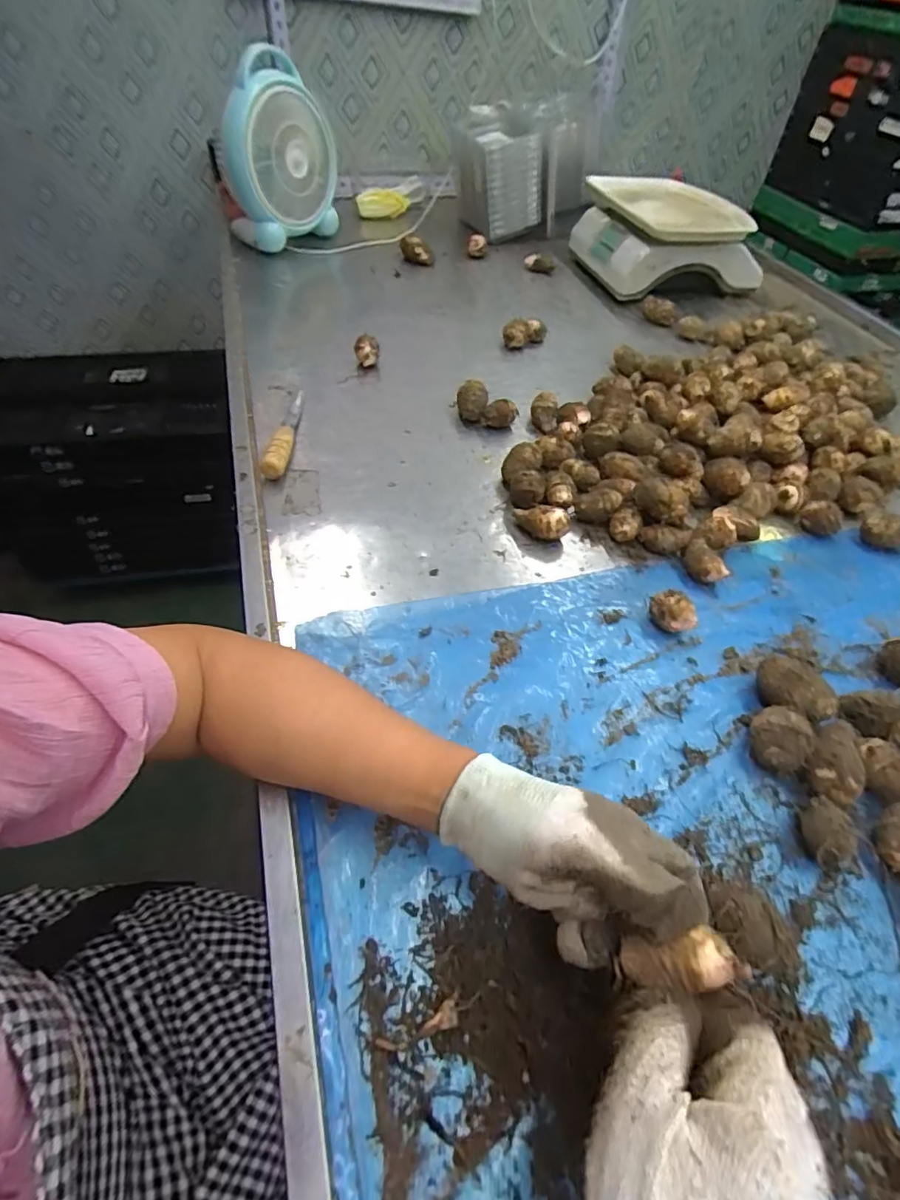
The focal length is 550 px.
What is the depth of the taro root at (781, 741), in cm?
42.5
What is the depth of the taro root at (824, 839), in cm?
38.3
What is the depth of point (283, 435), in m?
0.636
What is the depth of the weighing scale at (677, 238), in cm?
100.8
